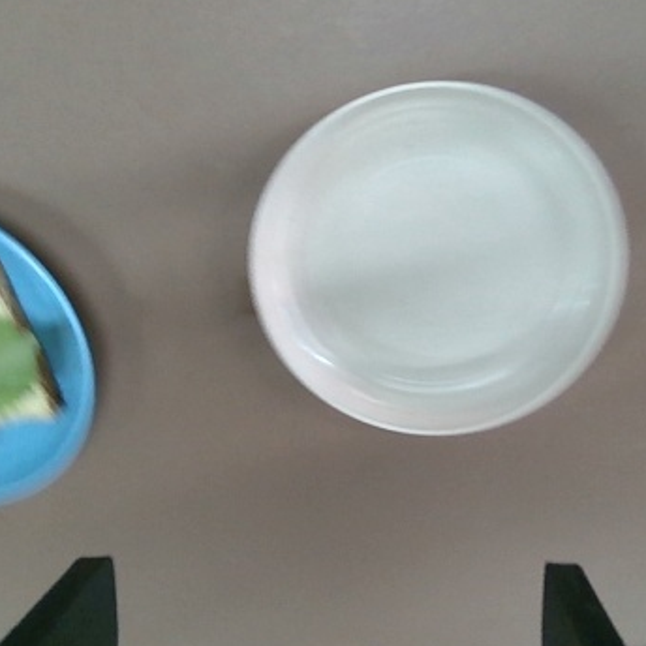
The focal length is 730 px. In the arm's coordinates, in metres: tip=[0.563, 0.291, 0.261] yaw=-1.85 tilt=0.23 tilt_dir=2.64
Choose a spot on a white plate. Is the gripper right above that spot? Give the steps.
White plate: at (436, 254)
Where the gripper would land: (383, 261)
Offset right in the picture ≈ 0.029 m
Offset up in the picture ≈ 0.004 m
Picture right, in the arm's axes = (cos(yaw), sin(yaw)) = (cos(-1.85), sin(-1.85)) = (-0.276, -0.961)
Picture up, in the arm's axes = (-sin(yaw), cos(yaw)) = (0.961, -0.276)
Move = offset right * picture right + offset up * picture up = 0.029 * (-0.276, -0.961) + 0.004 * (0.961, -0.276) = (-0.004, -0.029) m
New position = tip + move = (0.563, 0.291) + (-0.004, -0.029) = (0.559, 0.262) m
Distance to move = sqrt((-0.004)^2 + (-0.029)^2) = 0.029 m
Lined up (within 0.02 m)? 0.029 >= 0.02, so no
